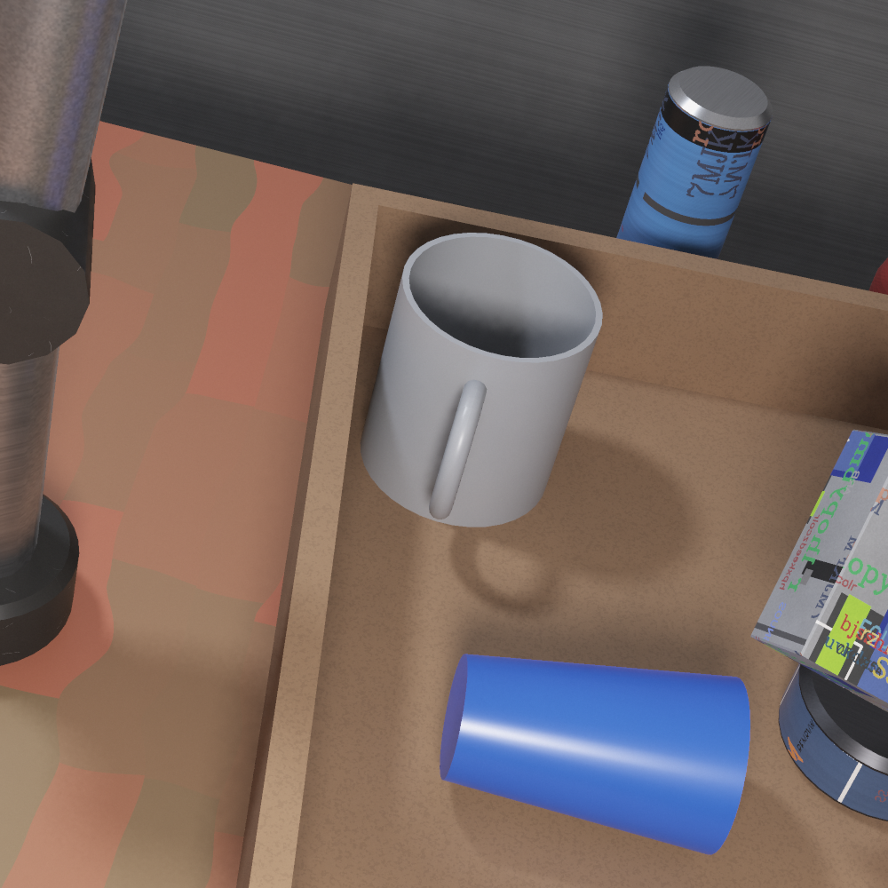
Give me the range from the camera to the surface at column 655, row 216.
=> 99.1 cm.
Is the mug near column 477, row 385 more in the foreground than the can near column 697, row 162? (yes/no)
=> Yes.
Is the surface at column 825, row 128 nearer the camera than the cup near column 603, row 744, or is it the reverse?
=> The cup near column 603, row 744.
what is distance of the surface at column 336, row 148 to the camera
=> 140.8 cm.
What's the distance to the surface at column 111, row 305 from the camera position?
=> 95.8 cm.
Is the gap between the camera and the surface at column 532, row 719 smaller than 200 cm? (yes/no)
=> Yes.
